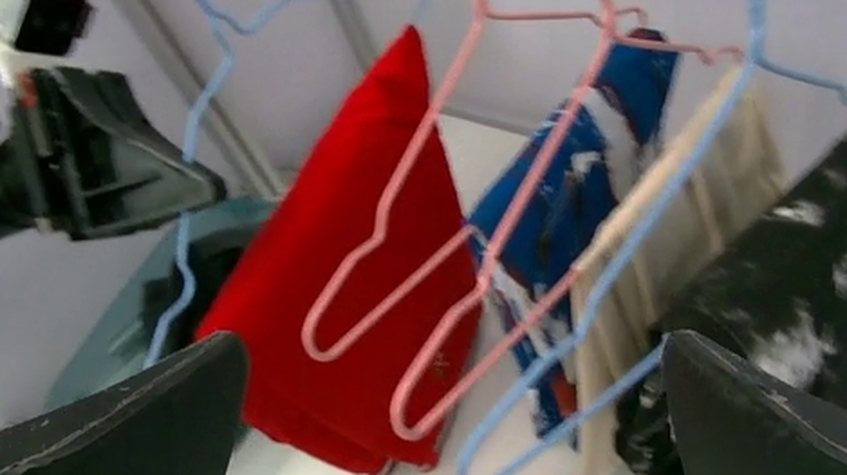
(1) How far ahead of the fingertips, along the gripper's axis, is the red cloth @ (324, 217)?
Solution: 10.0 inches ahead.
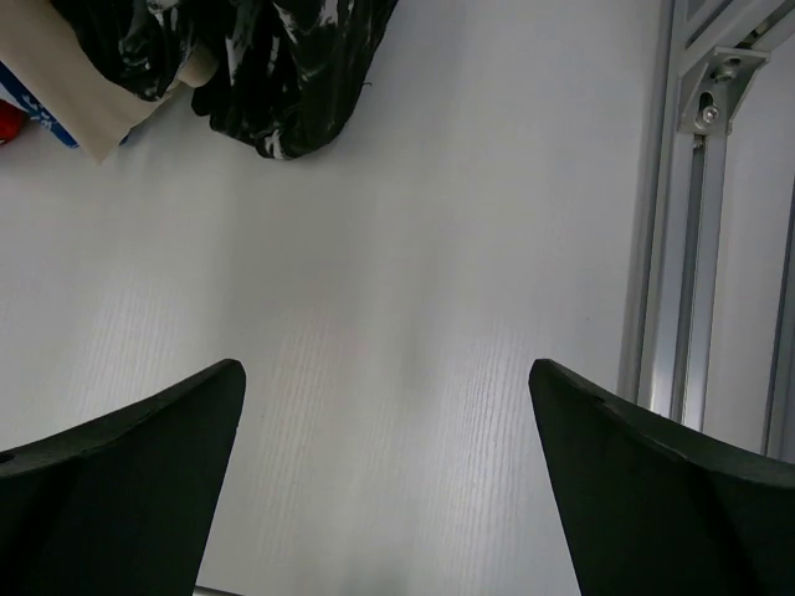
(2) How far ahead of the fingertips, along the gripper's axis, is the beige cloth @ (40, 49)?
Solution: 6.6 inches ahead.
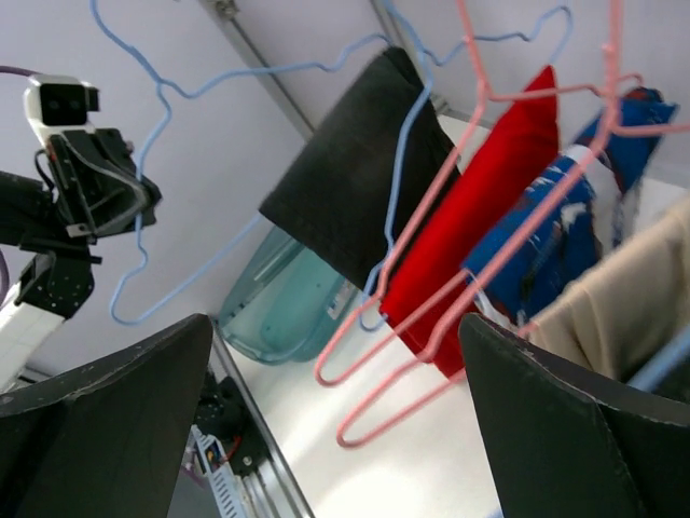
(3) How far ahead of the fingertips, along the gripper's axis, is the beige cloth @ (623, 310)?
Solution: 3.4 inches ahead.
